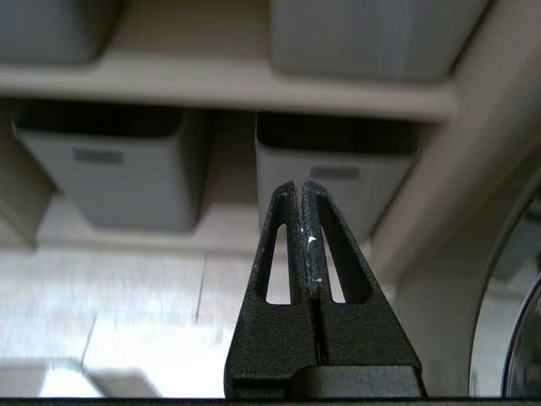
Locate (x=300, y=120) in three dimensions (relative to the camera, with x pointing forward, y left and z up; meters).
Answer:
(0.814, -0.065, 0.181)

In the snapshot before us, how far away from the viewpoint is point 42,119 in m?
0.613

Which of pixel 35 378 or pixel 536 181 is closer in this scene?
pixel 536 181

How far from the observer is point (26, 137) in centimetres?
55.6

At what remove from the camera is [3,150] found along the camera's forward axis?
0.670 meters

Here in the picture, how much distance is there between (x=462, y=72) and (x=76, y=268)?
80.4cm

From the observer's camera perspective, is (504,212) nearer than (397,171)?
Yes

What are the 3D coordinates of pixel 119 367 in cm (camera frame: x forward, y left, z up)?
(68.8, 28.9, -31.3)

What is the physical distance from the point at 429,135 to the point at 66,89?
0.505 m

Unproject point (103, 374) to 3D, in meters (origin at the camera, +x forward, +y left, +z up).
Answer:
(0.679, 0.314, -0.323)

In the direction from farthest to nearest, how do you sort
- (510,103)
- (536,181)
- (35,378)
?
1. (35,378)
2. (510,103)
3. (536,181)

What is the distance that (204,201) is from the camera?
855mm

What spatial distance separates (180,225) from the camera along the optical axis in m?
0.768

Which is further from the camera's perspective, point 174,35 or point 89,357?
point 89,357

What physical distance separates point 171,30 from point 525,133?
18.95 inches

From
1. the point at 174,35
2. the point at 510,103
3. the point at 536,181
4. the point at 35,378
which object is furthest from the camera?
the point at 35,378

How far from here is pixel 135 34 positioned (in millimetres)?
524

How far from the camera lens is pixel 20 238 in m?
0.754

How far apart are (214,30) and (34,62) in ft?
0.798

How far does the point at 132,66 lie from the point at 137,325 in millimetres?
502

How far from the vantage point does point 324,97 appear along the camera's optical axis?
1.543 feet

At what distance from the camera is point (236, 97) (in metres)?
0.470

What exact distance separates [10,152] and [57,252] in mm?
242
